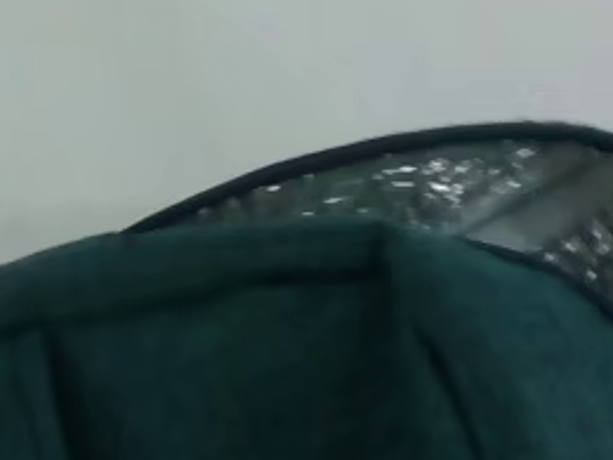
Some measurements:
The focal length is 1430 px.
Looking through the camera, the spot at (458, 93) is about 0.620 meters away.
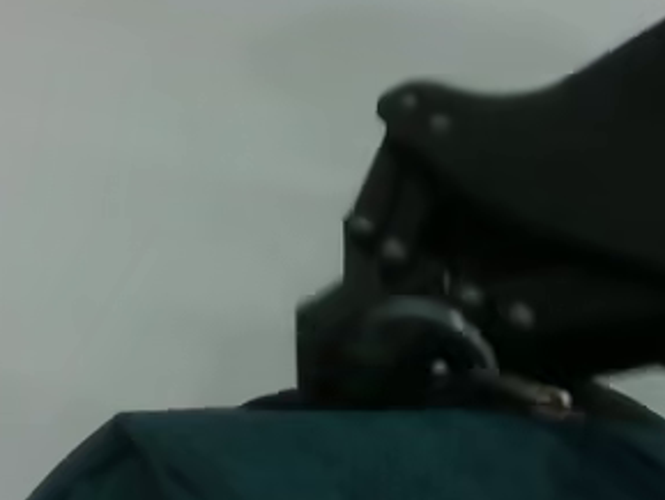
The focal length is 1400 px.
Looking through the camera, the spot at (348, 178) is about 0.570 meters away.
